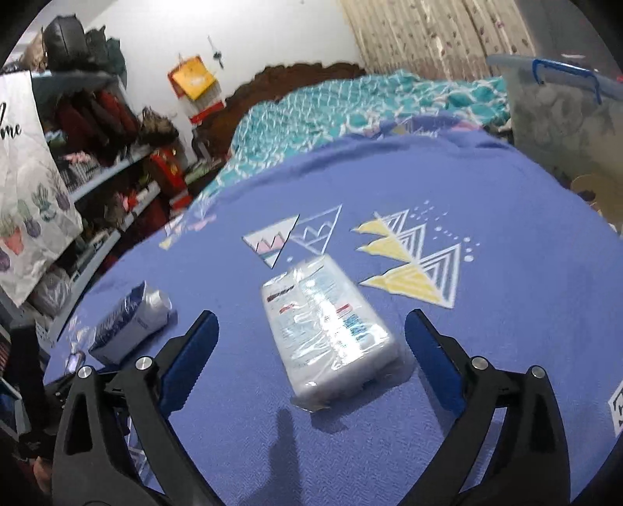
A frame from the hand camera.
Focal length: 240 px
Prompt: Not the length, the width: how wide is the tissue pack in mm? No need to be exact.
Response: That'd be about 59 mm.

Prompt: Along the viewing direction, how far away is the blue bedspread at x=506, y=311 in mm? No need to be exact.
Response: Looks like 119 mm.

